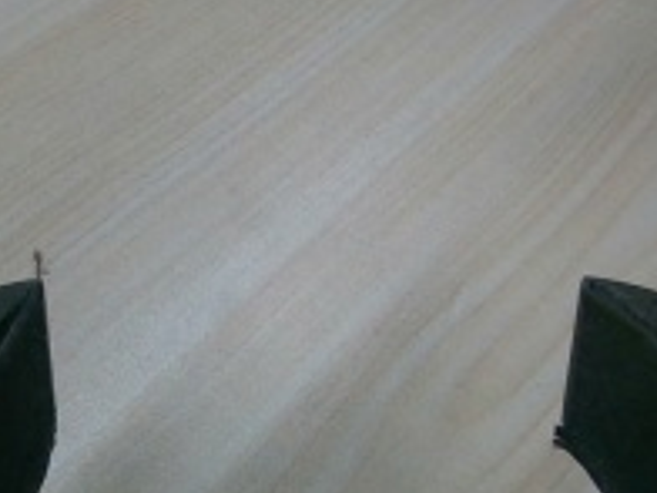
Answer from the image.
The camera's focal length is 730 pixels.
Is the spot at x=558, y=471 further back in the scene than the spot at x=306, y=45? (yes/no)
no
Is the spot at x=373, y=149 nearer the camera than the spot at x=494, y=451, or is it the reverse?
The spot at x=494, y=451 sits closer.
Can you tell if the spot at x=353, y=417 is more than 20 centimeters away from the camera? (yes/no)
no
